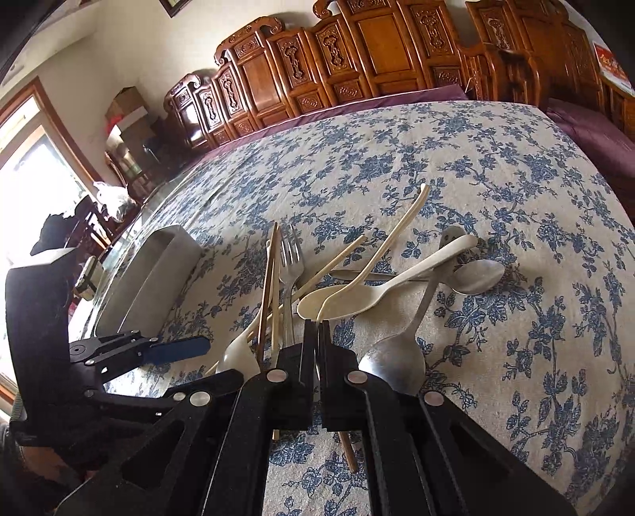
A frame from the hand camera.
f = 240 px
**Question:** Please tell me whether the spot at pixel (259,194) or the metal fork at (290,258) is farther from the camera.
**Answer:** spot at pixel (259,194)

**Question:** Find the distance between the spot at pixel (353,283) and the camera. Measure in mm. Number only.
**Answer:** 188

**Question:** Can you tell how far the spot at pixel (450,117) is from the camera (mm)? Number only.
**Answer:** 327

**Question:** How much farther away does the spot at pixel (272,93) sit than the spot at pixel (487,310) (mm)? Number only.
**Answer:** 944

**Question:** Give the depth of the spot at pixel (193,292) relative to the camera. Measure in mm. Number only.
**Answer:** 285

